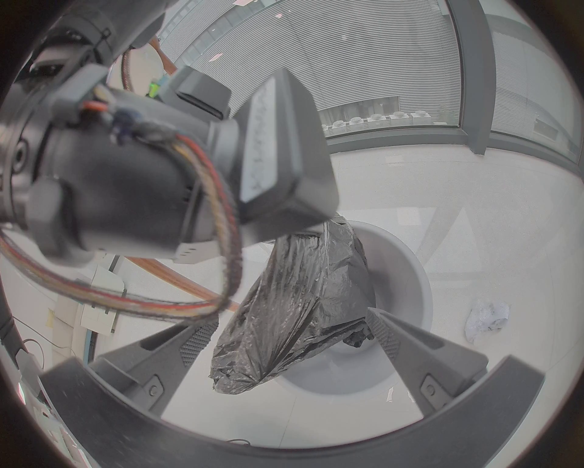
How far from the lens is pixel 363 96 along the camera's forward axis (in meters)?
0.532

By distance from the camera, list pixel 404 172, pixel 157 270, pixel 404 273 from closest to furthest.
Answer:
pixel 404 273
pixel 157 270
pixel 404 172

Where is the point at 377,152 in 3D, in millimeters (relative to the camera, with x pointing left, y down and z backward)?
(-398, -381, -623)

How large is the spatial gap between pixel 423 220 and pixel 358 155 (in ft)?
1.428

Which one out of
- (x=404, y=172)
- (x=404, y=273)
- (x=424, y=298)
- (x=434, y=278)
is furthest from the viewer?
(x=404, y=172)

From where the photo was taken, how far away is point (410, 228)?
1.288ft

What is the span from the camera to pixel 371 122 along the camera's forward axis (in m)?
0.620

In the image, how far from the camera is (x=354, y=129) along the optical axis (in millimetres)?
677

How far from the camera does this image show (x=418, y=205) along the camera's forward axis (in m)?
0.413

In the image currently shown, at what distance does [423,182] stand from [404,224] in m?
0.208

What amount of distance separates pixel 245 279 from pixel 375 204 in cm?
52.2

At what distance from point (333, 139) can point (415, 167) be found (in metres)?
0.434

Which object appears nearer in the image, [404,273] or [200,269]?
[404,273]

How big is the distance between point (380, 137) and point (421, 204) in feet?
1.323

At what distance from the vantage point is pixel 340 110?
0.624 meters

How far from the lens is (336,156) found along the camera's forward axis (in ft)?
2.372

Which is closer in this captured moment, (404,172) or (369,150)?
(404,172)

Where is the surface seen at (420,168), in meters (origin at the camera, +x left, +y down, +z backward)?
(-0.501, -0.256, -0.478)

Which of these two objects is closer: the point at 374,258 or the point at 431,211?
the point at 374,258

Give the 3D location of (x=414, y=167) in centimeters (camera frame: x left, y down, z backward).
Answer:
(-48.4, -26.4, -49.2)

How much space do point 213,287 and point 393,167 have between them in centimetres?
87.1

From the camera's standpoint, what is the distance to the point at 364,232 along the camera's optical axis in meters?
0.211

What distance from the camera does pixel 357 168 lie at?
614mm
